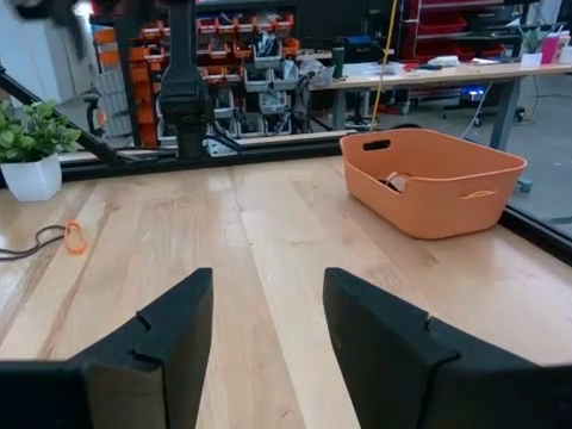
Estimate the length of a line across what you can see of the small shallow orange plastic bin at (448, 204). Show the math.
Actual span ≈ 20.2 cm
Edge pixels: (344, 159), (503, 208)
Span in pixels = √((503 − 344)² + (208 − 159)²) = 166 px
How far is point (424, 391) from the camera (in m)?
0.061
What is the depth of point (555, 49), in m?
2.256
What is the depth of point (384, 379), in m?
0.073
